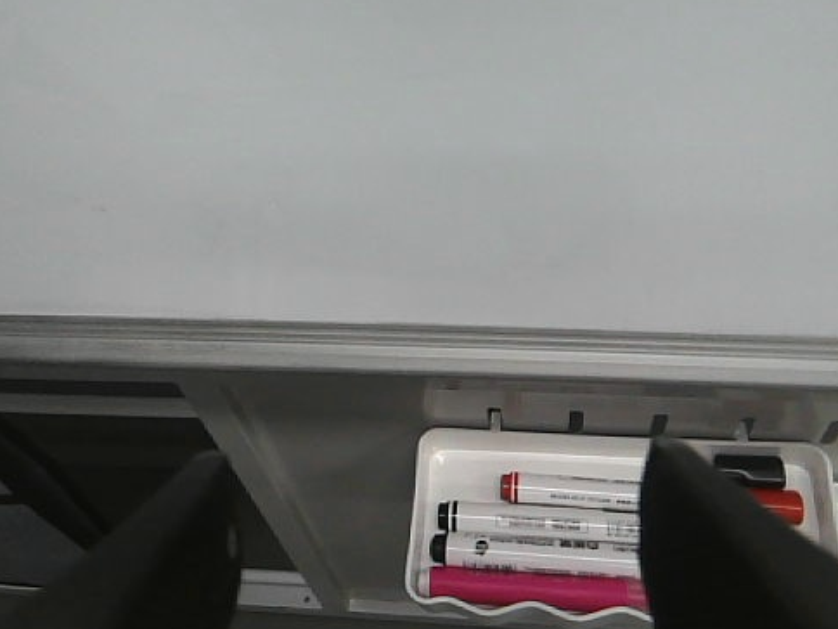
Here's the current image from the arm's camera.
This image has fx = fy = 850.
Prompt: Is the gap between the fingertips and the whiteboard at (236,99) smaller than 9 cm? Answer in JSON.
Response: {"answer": false}

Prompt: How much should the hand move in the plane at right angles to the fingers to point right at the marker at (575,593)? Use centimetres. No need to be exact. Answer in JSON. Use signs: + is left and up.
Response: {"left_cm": -6, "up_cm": -20}

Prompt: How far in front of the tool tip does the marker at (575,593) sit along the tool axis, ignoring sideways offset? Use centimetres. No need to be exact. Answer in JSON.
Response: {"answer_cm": 21}

